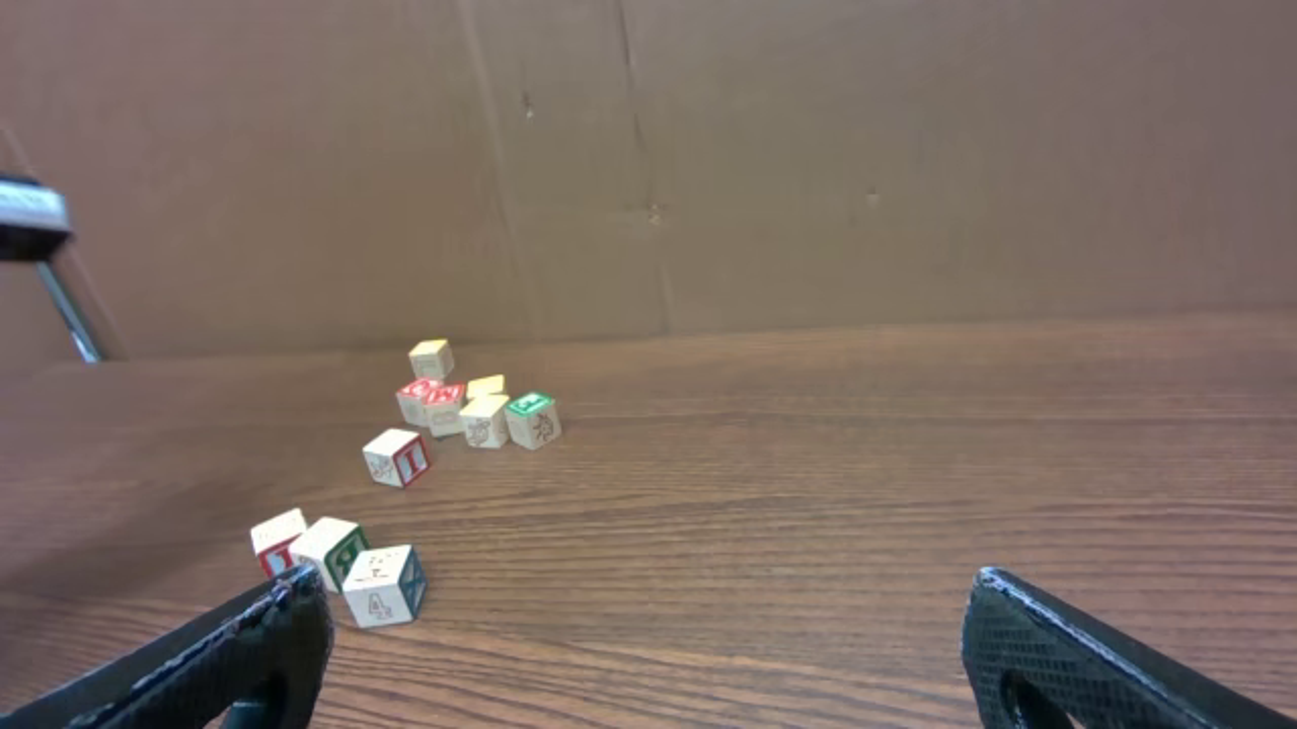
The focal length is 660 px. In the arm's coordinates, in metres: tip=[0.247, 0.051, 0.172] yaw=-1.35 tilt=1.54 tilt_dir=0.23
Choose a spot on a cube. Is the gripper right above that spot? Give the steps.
Cube: at (276, 533)
Going straight down, the gripper lands: below the image
Error right in the image: about -0.252 m
Error up in the image: about 0.238 m
Image right, in the arm's axes = (cos(yaw), sin(yaw)) = (cos(-1.35), sin(-1.35)) = (0.219, -0.976)
Image up, in the arm's axes = (-sin(yaw), cos(yaw)) = (0.976, 0.219)
Move = error right * image right + error up * image up = -0.252 * (0.219, -0.976) + 0.238 * (0.976, 0.219) = (0.177, 0.298) m
Target = tip + move = (0.247, 0.051) + (0.177, 0.298) = (0.424, 0.349) m
Distance to move = sqrt(0.177^2 + 0.298^2) = 0.347 m
Lined up (within 0.02 m)? 0.347 >= 0.02, so no
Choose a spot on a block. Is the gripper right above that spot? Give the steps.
Block: at (386, 586)
Going straight down, the gripper lands: below the image
Error right in the image: about -0.162 m
Error up in the image: about 0.185 m
Image right, in the arm's axes = (cos(yaw), sin(yaw)) = (cos(-1.35), sin(-1.35)) = (0.219, -0.976)
Image up, in the arm's axes = (-sin(yaw), cos(yaw)) = (0.976, 0.219)
Move = error right * image right + error up * image up = -0.162 * (0.219, -0.976) + 0.185 * (0.976, 0.219) = (0.145, 0.199) m
Target = tip + move = (0.247, 0.051) + (0.145, 0.199) = (0.392, 0.250) m
Distance to move = sqrt(0.145^2 + 0.199^2) = 0.246 m
Lined up (within 0.02 m)? 0.246 >= 0.02, so no
